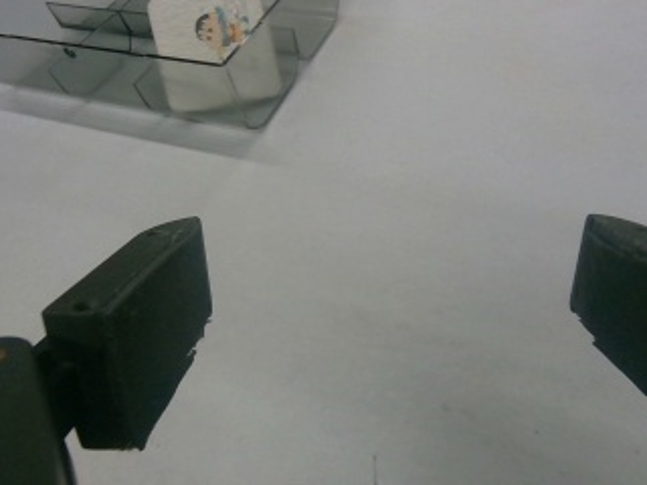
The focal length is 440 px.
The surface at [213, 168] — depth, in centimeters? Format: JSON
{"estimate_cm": 22.0}
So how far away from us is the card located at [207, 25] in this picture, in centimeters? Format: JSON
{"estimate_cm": 22.7}
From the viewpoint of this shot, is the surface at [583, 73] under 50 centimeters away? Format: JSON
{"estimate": true}
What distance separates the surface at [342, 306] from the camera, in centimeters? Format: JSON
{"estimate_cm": 16.6}
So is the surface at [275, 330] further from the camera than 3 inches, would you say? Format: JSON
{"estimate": true}
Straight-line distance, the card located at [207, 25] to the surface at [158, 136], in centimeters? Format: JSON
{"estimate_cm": 6.2}
